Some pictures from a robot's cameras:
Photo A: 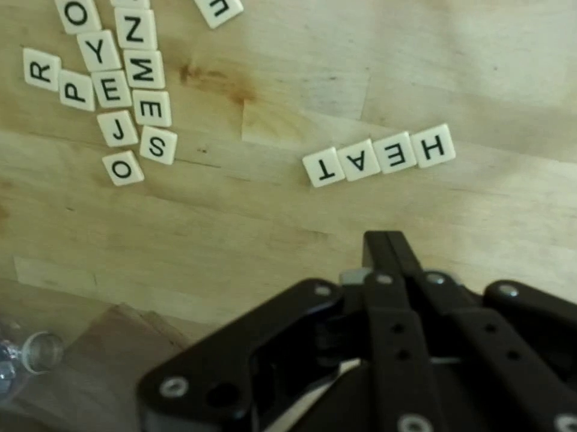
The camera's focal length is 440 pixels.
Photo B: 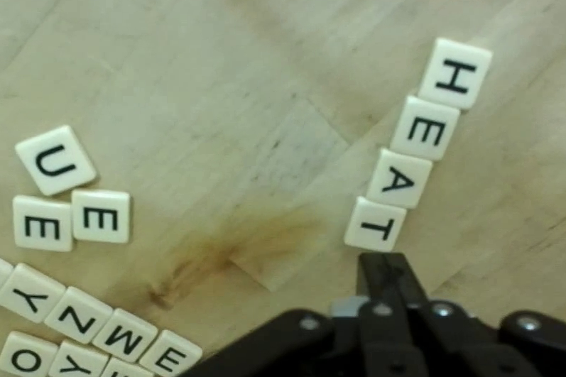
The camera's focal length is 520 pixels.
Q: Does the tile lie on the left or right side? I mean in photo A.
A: Right
